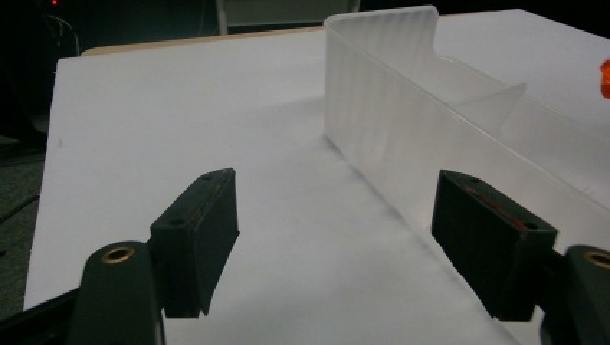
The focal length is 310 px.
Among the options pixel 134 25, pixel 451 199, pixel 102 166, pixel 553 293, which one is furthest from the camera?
pixel 134 25

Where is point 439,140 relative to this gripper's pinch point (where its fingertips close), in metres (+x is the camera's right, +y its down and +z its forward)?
(0.058, -0.024, 0.043)

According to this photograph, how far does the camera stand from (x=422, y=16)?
262 mm

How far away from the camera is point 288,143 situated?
266mm

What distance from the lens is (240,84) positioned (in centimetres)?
33.3

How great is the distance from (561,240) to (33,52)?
178.4cm

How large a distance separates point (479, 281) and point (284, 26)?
1869mm

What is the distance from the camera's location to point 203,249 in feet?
0.233

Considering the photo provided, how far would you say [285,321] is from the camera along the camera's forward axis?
6.36 inches

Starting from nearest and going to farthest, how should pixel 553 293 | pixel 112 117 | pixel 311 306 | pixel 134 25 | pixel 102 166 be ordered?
pixel 553 293, pixel 311 306, pixel 102 166, pixel 112 117, pixel 134 25

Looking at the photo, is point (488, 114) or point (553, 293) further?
point (488, 114)

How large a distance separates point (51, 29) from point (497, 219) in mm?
1863

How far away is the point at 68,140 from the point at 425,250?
287 millimetres

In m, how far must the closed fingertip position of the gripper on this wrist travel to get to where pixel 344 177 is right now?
0.128

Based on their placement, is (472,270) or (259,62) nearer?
(472,270)

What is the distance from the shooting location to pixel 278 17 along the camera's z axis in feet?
5.556

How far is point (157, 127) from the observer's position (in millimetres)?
271

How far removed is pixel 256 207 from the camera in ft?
0.703

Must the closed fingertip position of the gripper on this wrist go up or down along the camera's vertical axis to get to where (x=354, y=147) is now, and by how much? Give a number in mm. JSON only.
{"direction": "up", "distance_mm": 26}

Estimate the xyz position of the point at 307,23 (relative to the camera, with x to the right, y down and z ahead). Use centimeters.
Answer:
(1.1, -85.1, 177.5)

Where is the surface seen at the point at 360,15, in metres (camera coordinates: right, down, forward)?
(0.042, -0.120, 0.236)

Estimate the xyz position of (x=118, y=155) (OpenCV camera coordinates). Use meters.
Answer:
(-0.146, -0.013, 0.243)

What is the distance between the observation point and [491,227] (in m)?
0.077

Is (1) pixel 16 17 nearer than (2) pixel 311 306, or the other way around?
(2) pixel 311 306

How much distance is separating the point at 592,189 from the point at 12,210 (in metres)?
1.515

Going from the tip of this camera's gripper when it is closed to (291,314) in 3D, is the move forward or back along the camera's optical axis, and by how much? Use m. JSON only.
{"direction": "forward", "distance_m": 0.051}

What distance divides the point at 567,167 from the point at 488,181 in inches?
5.60
